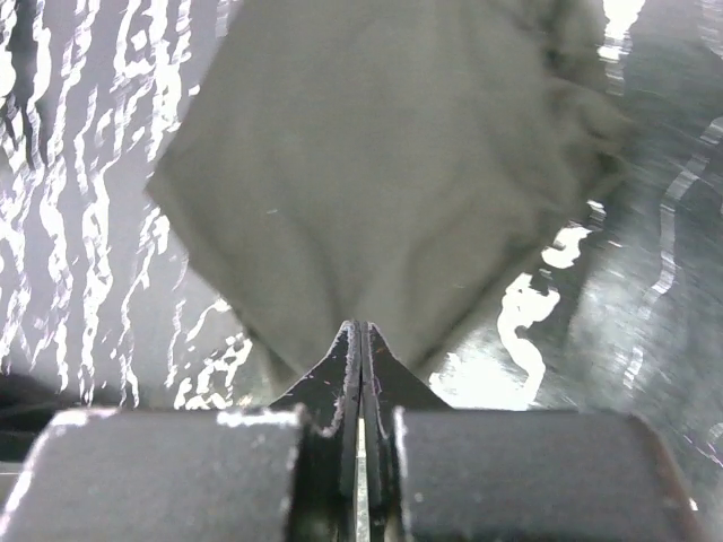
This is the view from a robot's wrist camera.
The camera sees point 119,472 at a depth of 3.2cm.
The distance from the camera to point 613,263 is 21.8cm.
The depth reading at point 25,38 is 37.4cm.
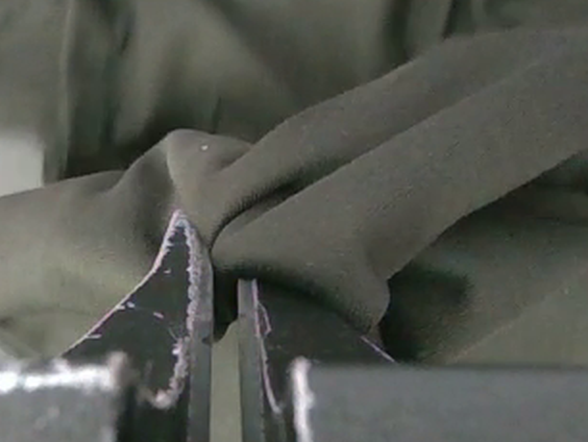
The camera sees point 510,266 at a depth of 18.4cm.
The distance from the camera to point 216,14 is 25.0cm.
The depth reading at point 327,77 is 24.3cm.
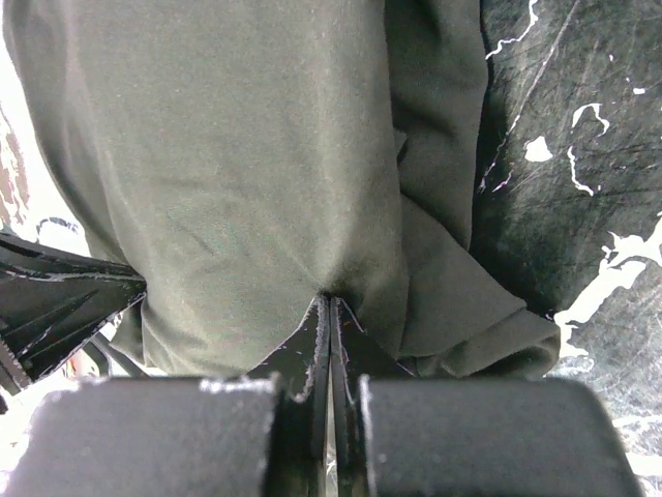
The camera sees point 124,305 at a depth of 23.0cm.
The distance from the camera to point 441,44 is 11.2cm.
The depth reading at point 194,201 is 15.7cm.
